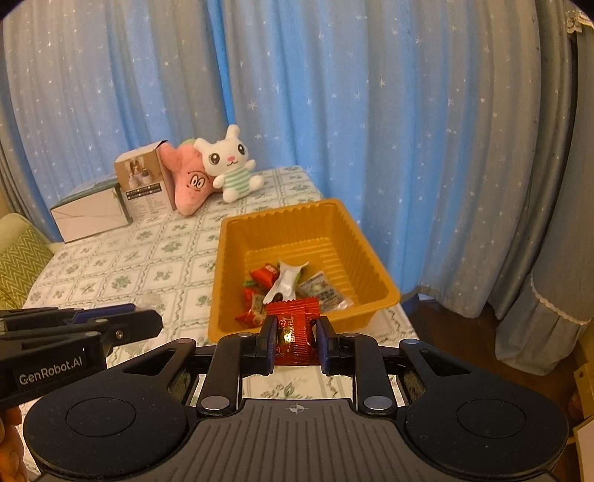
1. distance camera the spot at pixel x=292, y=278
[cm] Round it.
About 39 centimeters
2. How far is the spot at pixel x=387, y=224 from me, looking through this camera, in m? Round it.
About 0.97 meters
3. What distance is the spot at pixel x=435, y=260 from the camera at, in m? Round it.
About 1.12 meters
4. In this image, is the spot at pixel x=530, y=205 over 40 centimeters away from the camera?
Yes
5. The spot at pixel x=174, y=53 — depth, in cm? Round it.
About 65 centimeters
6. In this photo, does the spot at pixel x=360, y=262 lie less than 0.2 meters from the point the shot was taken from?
No
